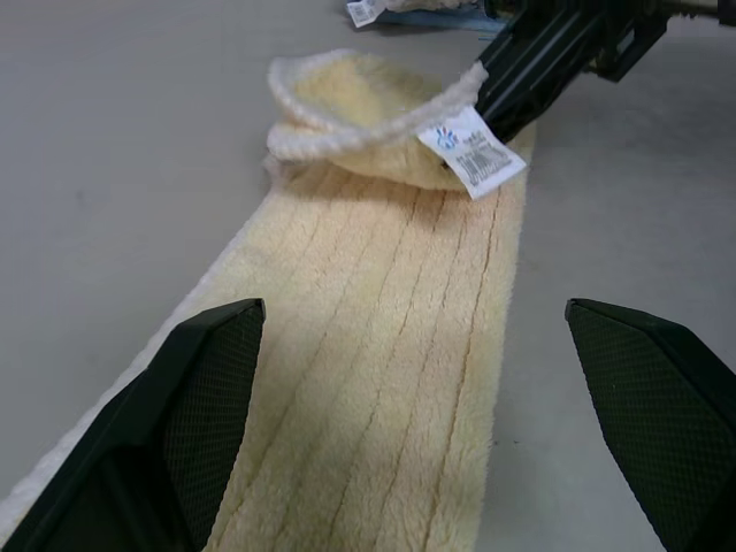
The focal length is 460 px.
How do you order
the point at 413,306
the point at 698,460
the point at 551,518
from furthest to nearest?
the point at 413,306 > the point at 551,518 > the point at 698,460

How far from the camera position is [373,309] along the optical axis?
16.5cm

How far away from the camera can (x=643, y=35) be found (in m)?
0.17

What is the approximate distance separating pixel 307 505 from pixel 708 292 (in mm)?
174

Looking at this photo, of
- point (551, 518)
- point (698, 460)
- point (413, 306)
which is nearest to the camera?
point (698, 460)

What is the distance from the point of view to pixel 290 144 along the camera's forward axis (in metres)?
0.18

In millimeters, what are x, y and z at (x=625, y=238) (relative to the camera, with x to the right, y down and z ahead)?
(114, -18, 200)

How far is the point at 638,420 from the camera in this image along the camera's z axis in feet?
0.25

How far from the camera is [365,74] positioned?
0.22 m

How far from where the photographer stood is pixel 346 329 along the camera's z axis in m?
0.16

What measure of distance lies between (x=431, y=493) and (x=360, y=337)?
0.06m

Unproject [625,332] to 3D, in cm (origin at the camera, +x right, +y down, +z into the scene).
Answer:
(4.6, 1.0, 8.1)

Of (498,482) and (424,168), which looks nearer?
(498,482)

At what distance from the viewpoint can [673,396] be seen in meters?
0.07

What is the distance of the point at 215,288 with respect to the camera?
0.17m

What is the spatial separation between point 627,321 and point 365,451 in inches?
3.12

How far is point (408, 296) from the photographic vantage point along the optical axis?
0.17 metres

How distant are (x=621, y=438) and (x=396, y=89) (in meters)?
0.19

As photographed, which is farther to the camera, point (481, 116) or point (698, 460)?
point (481, 116)

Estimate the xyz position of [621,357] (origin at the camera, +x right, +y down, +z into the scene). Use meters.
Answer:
(0.046, 0.014, 0.082)

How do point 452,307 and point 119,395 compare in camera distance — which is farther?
point 452,307

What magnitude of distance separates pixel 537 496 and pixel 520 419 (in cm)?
2.2

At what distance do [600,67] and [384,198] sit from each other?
0.10m
